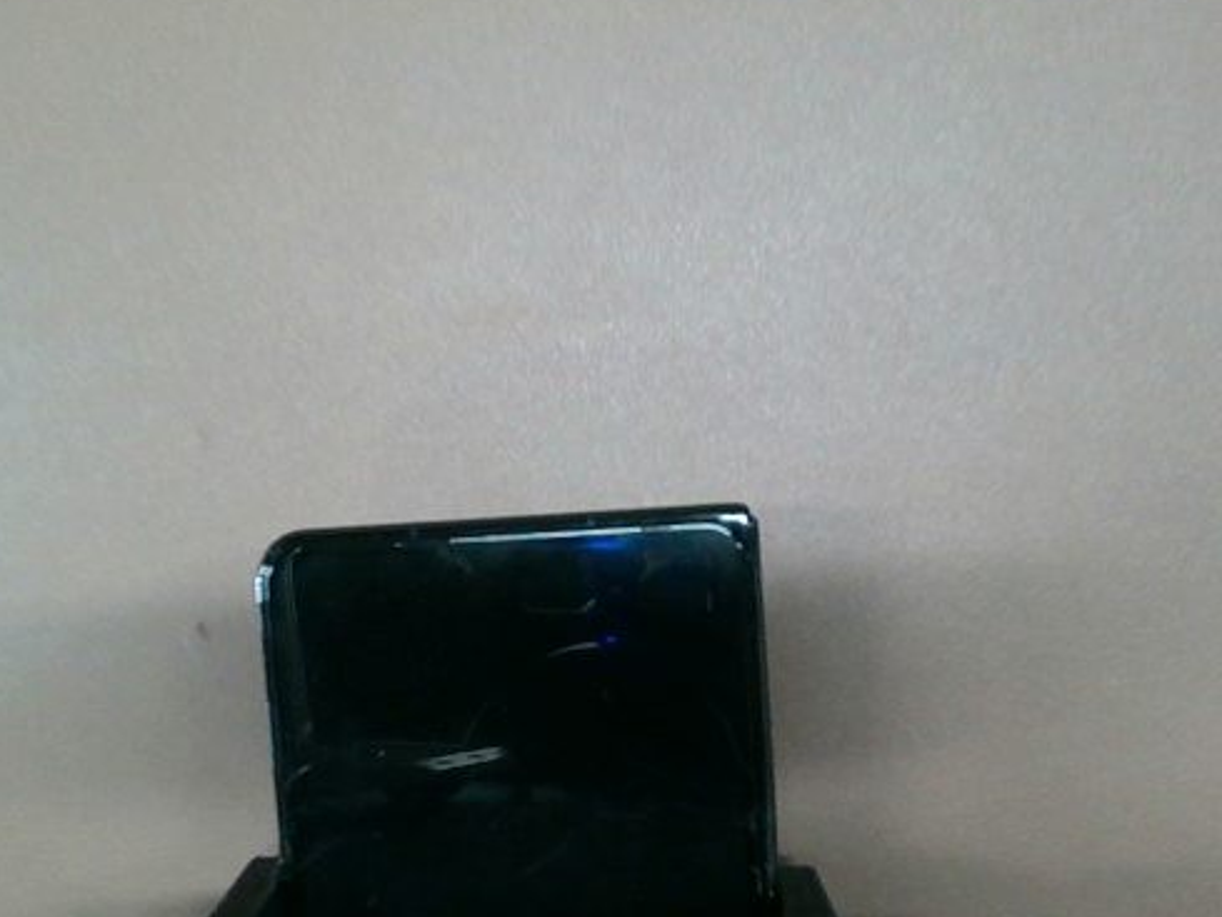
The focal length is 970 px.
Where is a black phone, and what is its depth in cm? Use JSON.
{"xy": [523, 728], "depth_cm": 13.2}
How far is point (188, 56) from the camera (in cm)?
15.3
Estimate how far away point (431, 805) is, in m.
0.134
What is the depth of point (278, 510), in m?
0.156
